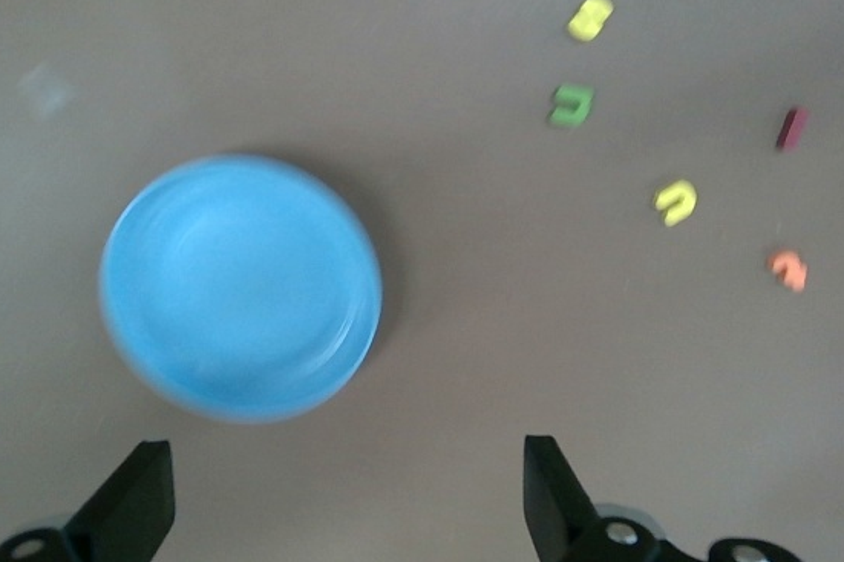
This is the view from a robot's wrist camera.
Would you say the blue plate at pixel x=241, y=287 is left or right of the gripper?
Left.

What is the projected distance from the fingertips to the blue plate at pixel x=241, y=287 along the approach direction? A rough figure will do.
Approximately 11 in.

